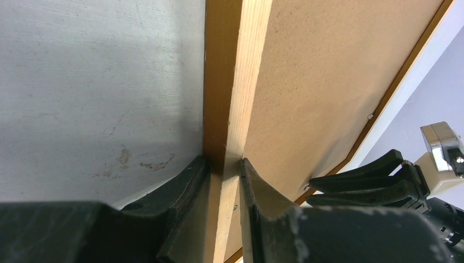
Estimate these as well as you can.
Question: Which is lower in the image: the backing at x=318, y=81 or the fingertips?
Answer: the fingertips

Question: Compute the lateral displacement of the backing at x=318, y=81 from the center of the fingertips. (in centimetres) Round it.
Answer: 7 right

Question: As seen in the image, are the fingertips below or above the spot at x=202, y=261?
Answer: above

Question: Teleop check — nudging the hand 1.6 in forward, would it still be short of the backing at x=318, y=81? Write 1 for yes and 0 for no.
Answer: 1

